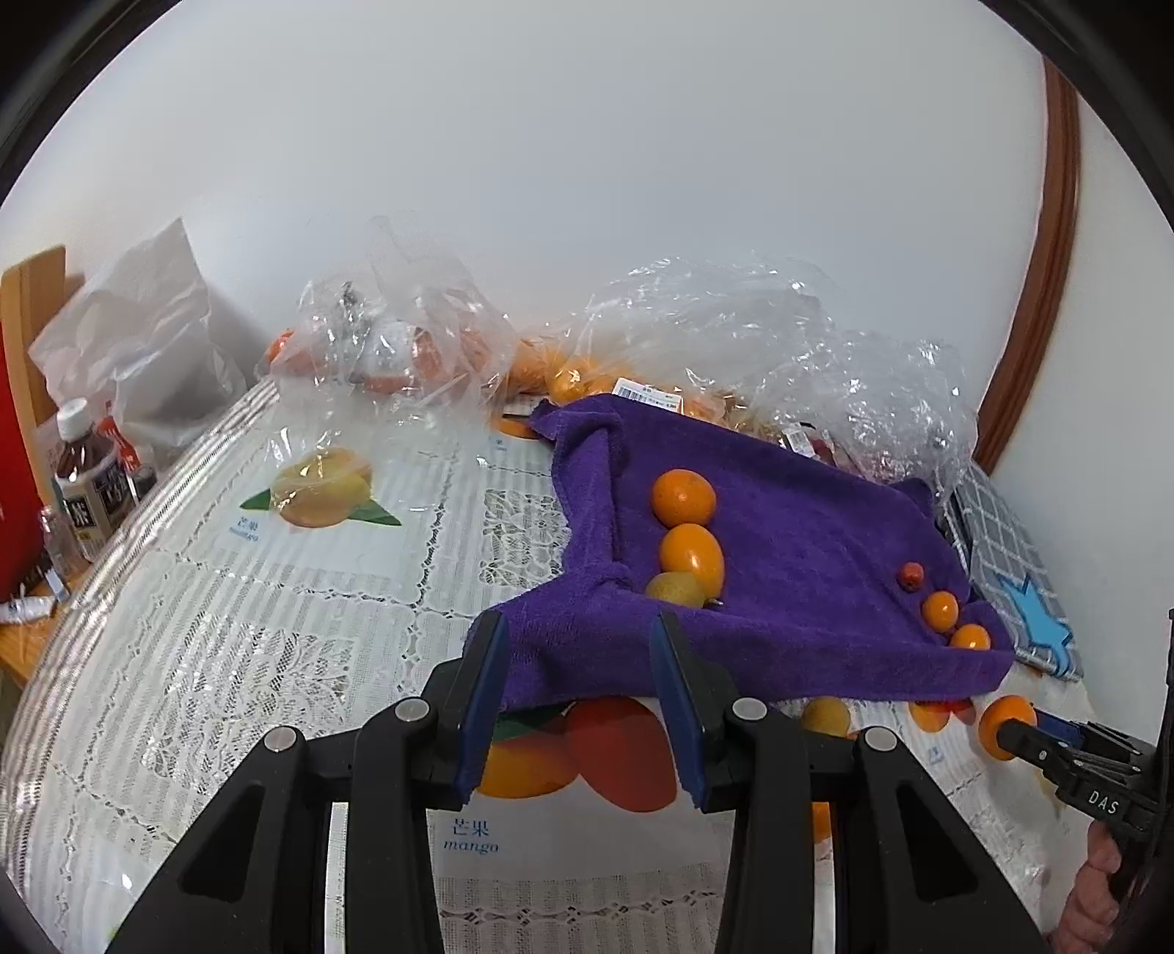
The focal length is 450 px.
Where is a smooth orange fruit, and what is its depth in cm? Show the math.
Location: (690, 548)
Edge pixels: (665, 536), (723, 574)
Size in the image = √((723 − 665)² + (574 − 536)²) = 69 px
Physical size ≈ 3.5 cm
Distance from the camera = focal length × physical size ÷ size in the image = 450 × 3.5 ÷ 69 = 22.8 cm
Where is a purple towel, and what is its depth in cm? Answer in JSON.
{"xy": [817, 617], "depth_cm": 23.6}
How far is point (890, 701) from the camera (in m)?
0.19
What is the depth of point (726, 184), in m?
0.36
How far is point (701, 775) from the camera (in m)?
0.07
